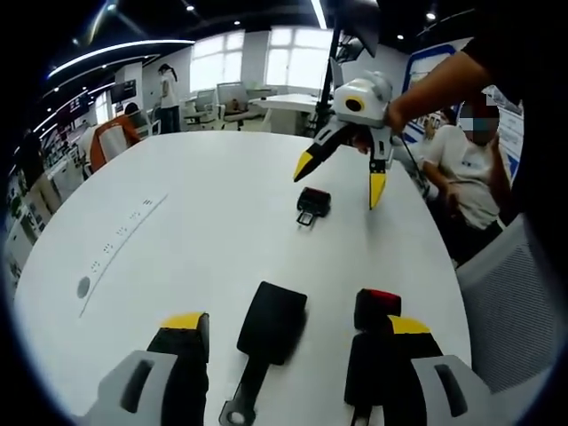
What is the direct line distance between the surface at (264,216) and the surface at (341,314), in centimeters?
18.5 centimeters
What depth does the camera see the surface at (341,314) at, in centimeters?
18.9 centimeters
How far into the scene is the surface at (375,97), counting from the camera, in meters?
0.187 meters
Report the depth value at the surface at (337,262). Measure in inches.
9.6 inches
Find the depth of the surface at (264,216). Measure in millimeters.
294 millimeters
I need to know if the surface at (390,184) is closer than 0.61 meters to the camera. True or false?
true
